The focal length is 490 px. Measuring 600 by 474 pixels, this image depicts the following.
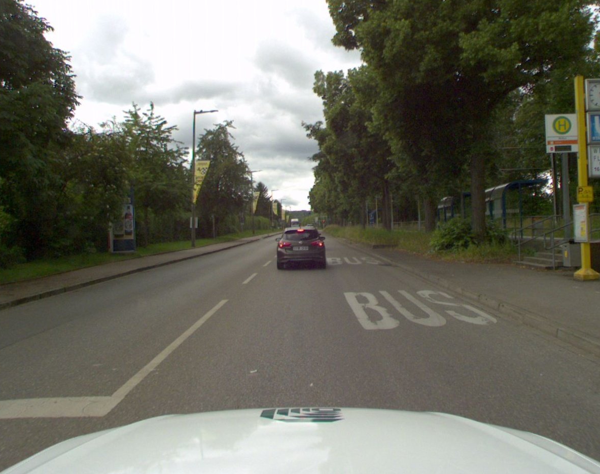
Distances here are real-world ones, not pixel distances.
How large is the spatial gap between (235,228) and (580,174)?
6379 centimetres

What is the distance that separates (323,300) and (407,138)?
37.2ft

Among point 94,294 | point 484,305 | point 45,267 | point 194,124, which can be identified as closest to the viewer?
point 484,305

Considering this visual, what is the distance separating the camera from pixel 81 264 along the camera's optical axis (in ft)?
65.3

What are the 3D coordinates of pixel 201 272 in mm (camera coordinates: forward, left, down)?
(18140, 3677, 1271)

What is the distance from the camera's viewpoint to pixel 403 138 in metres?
18.8

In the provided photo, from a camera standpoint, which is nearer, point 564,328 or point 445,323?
point 564,328

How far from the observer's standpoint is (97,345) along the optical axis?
685 centimetres

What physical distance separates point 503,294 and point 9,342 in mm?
8549

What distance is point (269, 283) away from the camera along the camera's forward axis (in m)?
13.3

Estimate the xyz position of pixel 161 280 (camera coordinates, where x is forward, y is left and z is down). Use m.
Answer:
(15.84, 4.51, 1.36)

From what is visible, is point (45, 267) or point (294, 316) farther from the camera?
point (45, 267)

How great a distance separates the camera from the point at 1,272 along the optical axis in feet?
56.5

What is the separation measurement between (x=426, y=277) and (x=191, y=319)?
301 inches

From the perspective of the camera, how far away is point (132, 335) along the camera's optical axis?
7380 millimetres

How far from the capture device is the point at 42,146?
17718 millimetres

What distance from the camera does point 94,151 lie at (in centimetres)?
2157

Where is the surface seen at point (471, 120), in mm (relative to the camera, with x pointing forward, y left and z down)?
(19534, -6781, -4605)

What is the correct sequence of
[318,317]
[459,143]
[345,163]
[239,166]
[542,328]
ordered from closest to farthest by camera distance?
1. [542,328]
2. [318,317]
3. [459,143]
4. [345,163]
5. [239,166]

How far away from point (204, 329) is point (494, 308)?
5003 mm

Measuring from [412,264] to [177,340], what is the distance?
11125mm

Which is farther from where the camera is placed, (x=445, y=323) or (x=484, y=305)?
(x=484, y=305)

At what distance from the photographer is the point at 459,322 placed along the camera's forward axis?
7.55m
